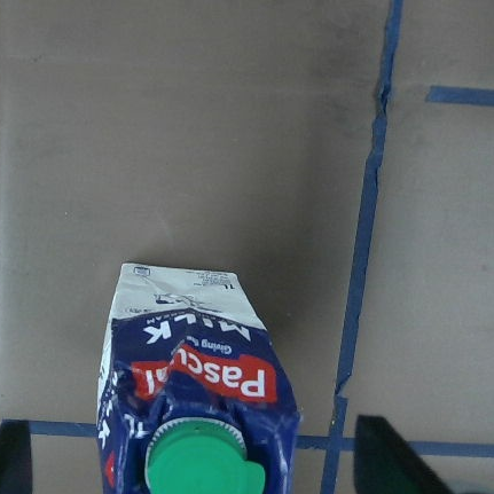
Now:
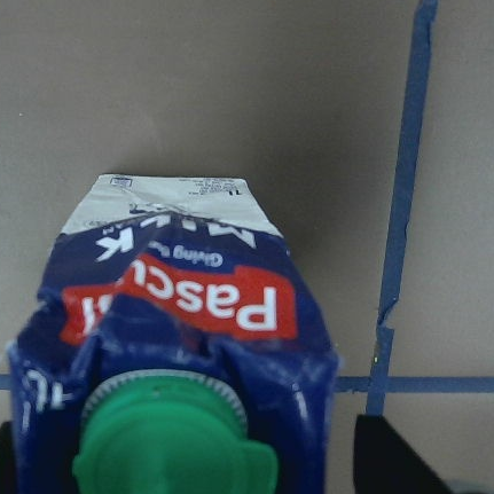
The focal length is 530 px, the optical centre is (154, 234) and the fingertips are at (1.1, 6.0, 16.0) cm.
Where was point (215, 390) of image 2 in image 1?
[229, 431]
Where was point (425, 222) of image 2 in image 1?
[373, 315]
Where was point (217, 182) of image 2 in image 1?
[214, 275]
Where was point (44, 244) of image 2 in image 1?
[74, 316]
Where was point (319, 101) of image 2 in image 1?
[294, 219]
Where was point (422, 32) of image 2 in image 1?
[371, 175]
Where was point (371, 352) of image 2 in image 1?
[330, 416]
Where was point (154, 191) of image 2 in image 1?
[167, 281]
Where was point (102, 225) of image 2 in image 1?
[143, 314]
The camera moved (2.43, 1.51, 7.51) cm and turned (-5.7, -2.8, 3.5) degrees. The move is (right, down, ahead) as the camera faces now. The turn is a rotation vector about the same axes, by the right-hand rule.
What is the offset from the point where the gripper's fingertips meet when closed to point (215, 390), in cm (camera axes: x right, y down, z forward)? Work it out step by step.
Same point in image 1: (229, 431)
Lens distortion: small
Without the rotation = (229, 431) rotated by (5.7, 2.8, -3.5) degrees = (263, 369)
Shift in x = 263 - 215 = 48 px
Pixels from centre = 263 - 154 = 109 px
Depth = (focal length * move right - pixels from centre * move ahead) / shift = (530 * 2.43 - 109 * 7.51) / 48 = (1287.9 - 818.59) / 48 = 469.31 / 48 = 9.8 cm
Right of the camera = (x - centre x) * depth / focal length = (215 - 154) * 9.8 / 530 = 1.1 cm
Down from the camera = (y - centre y) * depth / focal length = (390 - 234) * 9.8 / 530 = 2.9 cm
From the fingertips = (right, down, depth) - fingertips = (1.1, 2.9, 9.8) - (1.1, 6.0, 16.0) = (0.0, -3.1, -6.2) cm
Would the fingertips close on that exact spot? no
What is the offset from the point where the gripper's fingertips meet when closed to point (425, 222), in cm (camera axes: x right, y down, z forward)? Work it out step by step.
Same point in image 1: (373, 315)
Lens distortion: small
Without the rotation = (373, 315) rotated by (5.7, 2.8, -3.5) degrees = (405, 248)
Shift in y = 248 - 222 = 26 px
Pixels from centre = 248 - 234 = 14 px
Depth = (focal length * move down - pixels from centre * move ahead) / shift = (530 * 1.51 - 14 * 7.51) / 26 = (800.3 - 105.14) / 26 = 695.16 / 26 = 26.7 cm
Right of the camera = (x - centre x) * depth / focal length = (425 - 154) * 26.7 / 530 = 13.7 cm
Down from the camera = (y - centre y) * depth / focal length = (222 - 234) * 26.7 / 530 = -0.6 cm
From the fingertips = (right, down, depth) - fingertips = (13.7, -0.6, 26.7) - (1.1, 6.0, 16.0) = (12.6, -6.6, 10.7) cm
Would the fingertips close on that exact spot? no
